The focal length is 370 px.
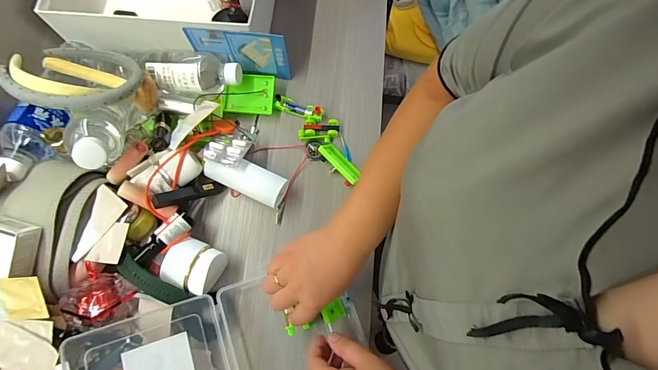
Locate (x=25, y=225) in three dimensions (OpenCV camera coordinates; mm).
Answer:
(-350, 46, 423)

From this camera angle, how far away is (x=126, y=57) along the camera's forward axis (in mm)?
516

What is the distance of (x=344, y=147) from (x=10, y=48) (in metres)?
0.48

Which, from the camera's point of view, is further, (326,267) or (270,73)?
(270,73)

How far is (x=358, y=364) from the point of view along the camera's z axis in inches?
14.96

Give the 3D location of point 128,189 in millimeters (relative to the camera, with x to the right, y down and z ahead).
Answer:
(-256, 5, 469)

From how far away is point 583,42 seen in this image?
178 mm

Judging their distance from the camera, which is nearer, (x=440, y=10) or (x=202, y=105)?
(x=202, y=105)

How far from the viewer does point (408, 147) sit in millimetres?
375

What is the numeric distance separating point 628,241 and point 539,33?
136 millimetres

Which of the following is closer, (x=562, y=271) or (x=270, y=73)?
(x=562, y=271)

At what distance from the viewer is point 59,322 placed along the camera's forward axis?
0.44 m

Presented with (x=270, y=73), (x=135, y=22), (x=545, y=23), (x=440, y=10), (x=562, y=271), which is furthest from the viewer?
(x=440, y=10)

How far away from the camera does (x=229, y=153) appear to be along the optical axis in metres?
0.50

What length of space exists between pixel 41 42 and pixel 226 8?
269 millimetres

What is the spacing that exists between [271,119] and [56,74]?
0.999 feet

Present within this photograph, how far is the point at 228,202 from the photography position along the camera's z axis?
541mm

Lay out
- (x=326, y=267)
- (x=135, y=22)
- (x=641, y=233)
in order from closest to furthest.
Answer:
1. (x=641, y=233)
2. (x=326, y=267)
3. (x=135, y=22)

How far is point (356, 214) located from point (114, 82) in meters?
0.41

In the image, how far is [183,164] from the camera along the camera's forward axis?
0.49m

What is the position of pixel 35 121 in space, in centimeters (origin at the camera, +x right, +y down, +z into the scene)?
(-37.8, -8.1, 47.2)

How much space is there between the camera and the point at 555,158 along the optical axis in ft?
0.59

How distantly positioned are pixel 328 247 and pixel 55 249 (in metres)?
0.33
